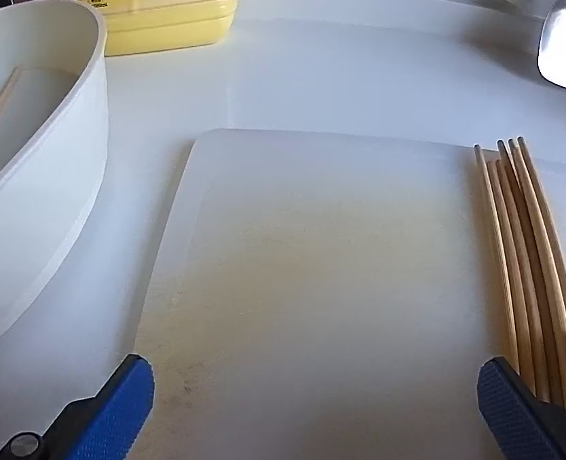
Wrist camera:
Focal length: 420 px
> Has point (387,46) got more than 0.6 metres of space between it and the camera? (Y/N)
N
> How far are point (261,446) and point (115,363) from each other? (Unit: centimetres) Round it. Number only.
7
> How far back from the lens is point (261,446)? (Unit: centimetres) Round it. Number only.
13
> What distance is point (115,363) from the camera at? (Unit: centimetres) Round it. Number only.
16
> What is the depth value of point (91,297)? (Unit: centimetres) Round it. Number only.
18
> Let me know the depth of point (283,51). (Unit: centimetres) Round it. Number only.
32
